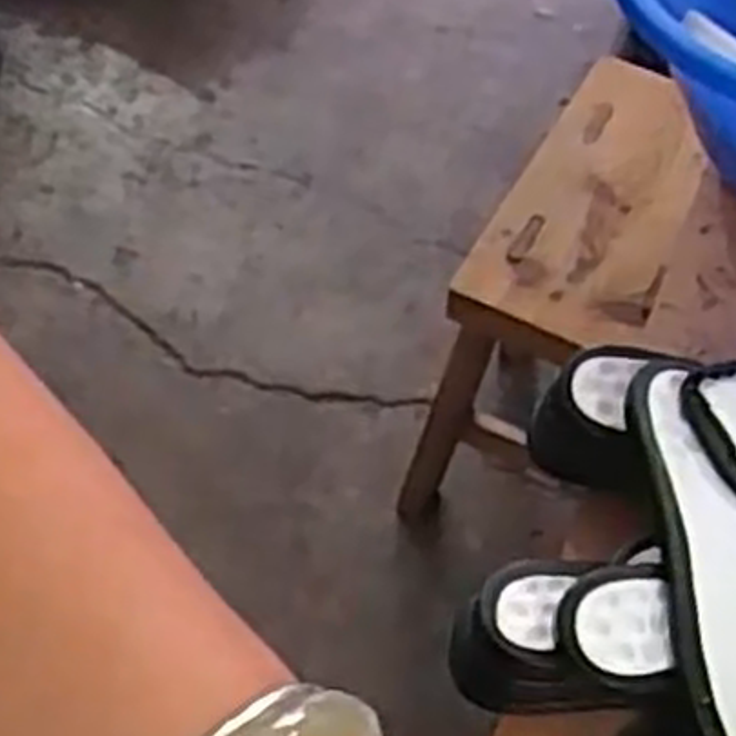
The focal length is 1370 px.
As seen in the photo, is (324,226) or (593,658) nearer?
(593,658)

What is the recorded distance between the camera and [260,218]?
1769mm

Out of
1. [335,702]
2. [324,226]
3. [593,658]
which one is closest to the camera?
[335,702]

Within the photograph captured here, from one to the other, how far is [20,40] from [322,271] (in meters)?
0.58

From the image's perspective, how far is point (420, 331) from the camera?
1639 mm

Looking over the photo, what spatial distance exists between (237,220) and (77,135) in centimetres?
26.2

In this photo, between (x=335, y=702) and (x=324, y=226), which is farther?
(x=324, y=226)

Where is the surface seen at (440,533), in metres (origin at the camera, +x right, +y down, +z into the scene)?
(0.082, 0.185, 1.519)

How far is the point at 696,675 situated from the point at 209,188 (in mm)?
1316

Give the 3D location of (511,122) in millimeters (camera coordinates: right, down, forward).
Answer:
(186, -316, 1766)

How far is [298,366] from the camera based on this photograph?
1642 mm

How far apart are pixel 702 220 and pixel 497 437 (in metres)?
0.60

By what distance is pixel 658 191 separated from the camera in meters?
1.22

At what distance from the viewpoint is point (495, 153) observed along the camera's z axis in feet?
5.80

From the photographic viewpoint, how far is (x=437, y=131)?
5.839ft

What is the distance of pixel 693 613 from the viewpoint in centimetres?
60.5

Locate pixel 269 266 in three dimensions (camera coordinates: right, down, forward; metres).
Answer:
(-0.122, -0.128, 1.739)

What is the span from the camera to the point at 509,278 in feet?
3.74

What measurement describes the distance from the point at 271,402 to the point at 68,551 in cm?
134.4

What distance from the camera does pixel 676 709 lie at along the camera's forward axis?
627 millimetres

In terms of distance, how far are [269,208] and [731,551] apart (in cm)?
123.0

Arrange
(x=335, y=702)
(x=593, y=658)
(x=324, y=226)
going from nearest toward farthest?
(x=335, y=702) → (x=593, y=658) → (x=324, y=226)
